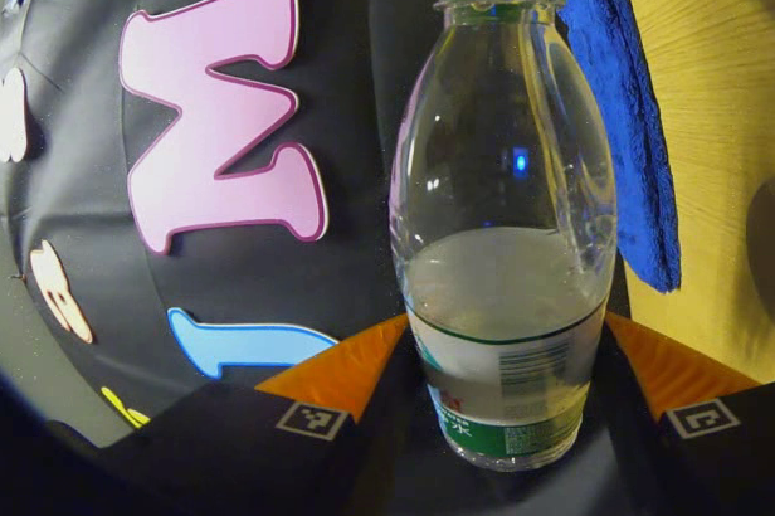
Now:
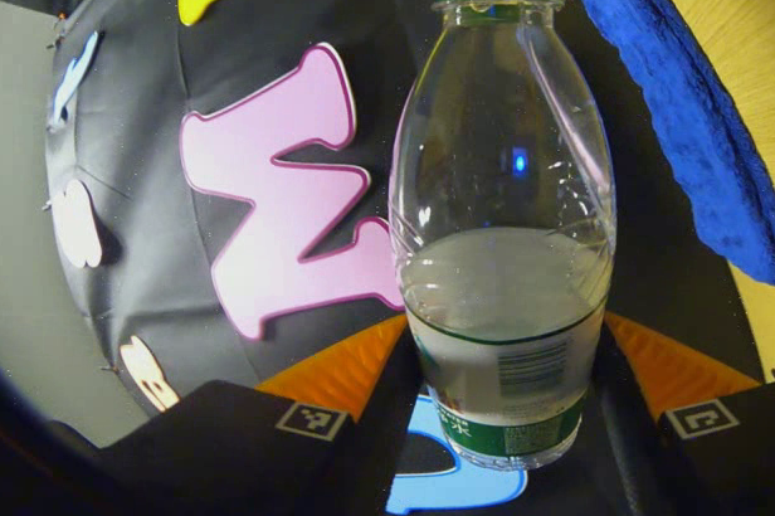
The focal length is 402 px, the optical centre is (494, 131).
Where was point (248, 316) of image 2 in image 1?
[157, 228]
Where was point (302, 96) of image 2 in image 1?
[250, 10]
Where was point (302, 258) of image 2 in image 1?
[218, 175]
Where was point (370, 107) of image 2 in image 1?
[315, 31]
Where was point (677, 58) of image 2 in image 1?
[619, 57]
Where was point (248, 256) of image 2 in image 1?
[166, 165]
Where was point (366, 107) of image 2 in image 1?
[311, 31]
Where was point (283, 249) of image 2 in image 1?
[202, 163]
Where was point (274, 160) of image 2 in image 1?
[209, 70]
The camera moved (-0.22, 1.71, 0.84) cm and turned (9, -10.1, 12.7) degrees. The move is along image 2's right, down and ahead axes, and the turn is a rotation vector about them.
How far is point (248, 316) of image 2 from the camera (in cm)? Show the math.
Match in image 1: (157, 228)
Lens distortion: too large to triangulate
Depth ≈ 38.6 cm
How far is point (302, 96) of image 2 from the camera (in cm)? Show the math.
Match in image 1: (250, 10)
Lens distortion: too large to triangulate
Depth ≈ 44.4 cm
